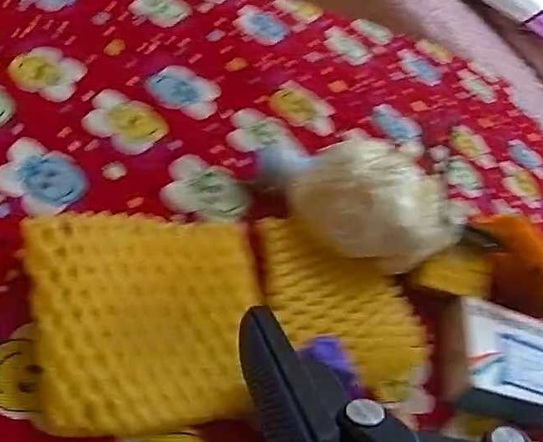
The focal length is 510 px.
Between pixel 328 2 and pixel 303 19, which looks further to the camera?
pixel 328 2

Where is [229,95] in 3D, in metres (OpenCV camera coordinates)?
(-0.022, -0.070, 0.280)

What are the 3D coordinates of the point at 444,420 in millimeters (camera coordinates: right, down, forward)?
(81, 86, 206)

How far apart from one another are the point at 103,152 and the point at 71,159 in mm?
16

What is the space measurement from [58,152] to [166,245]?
0.074m

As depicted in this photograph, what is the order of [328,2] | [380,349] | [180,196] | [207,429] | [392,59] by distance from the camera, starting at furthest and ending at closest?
[328,2]
[392,59]
[180,196]
[380,349]
[207,429]

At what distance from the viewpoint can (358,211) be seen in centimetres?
19.7

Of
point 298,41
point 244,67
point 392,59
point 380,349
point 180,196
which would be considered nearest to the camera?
point 380,349

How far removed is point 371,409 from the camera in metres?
0.084

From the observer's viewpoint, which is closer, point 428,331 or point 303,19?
point 428,331

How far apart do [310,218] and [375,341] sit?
0.056 meters

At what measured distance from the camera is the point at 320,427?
0.081m

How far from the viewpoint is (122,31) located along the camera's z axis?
28.3 cm

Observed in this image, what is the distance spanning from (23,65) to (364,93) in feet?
0.724

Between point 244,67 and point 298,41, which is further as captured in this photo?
point 298,41

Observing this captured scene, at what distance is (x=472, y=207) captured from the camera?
0.311 meters

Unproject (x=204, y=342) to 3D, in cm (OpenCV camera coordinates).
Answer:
(-2.1, 4.1, 16.7)

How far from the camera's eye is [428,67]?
1.364 feet

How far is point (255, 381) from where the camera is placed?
0.109 metres

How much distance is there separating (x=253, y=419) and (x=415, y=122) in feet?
0.801

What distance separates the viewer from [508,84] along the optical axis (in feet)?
1.581

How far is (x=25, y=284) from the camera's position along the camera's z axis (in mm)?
167

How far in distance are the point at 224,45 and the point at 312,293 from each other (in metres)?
0.186
